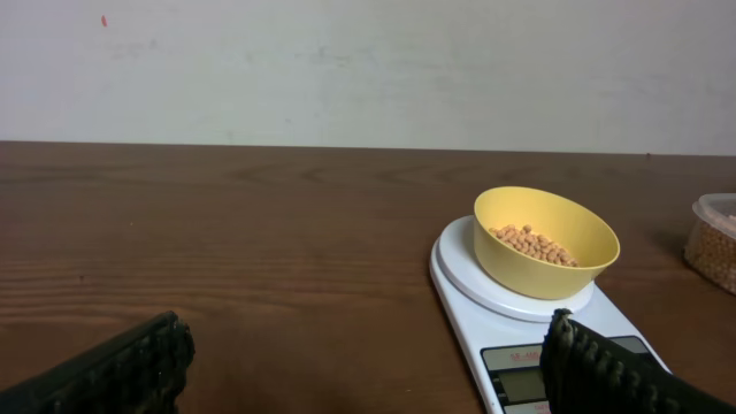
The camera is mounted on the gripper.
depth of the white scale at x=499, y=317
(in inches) 11.6 inches
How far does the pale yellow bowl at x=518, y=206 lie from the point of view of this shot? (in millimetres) 363 millimetres
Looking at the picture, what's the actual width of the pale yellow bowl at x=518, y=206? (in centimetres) 10.9 centimetres
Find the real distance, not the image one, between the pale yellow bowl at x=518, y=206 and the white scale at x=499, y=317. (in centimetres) 12.0 centimetres
